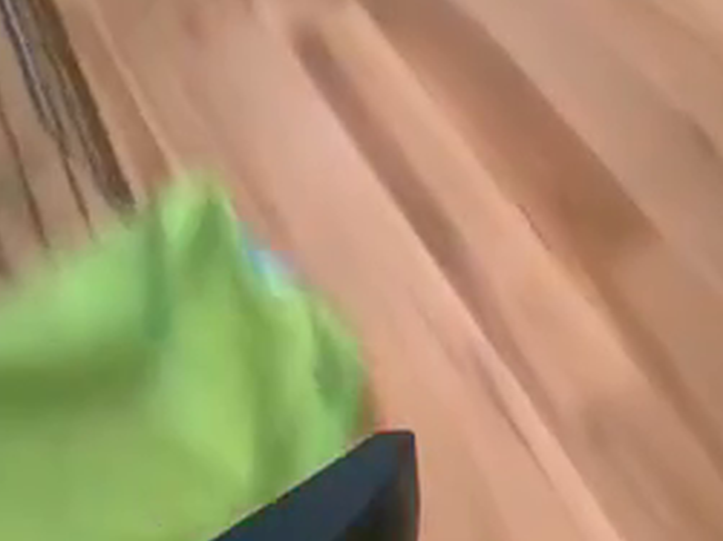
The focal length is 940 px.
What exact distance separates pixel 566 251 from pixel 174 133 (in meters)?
0.24

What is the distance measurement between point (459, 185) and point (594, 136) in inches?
2.65

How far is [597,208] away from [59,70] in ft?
1.13

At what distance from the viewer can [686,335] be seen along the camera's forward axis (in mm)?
363

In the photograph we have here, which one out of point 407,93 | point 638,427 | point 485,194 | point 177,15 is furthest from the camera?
point 177,15

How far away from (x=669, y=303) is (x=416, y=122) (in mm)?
164

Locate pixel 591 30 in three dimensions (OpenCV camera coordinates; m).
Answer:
(0.114, -0.119, 0.452)

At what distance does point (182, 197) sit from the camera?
16.16 inches

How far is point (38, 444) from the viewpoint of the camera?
392 mm

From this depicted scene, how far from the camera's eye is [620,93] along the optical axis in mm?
428

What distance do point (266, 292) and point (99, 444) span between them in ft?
0.29

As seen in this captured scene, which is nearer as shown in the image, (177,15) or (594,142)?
(594,142)

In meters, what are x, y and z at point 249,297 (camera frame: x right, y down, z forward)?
(-0.044, 0.012, 0.405)

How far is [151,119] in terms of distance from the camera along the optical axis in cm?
54.6

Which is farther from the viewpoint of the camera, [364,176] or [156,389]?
[364,176]

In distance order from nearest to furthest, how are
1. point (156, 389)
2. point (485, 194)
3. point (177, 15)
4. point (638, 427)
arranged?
point (638, 427)
point (156, 389)
point (485, 194)
point (177, 15)

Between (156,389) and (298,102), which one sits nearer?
(156,389)

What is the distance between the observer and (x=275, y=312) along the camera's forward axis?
15.80 inches

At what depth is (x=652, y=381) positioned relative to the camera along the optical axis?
1.181 ft

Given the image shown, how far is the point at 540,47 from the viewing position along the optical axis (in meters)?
0.46

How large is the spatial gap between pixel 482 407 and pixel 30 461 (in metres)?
0.18

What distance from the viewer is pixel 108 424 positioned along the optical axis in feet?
1.28

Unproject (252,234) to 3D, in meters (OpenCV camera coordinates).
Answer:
(-0.050, -0.017, 0.479)
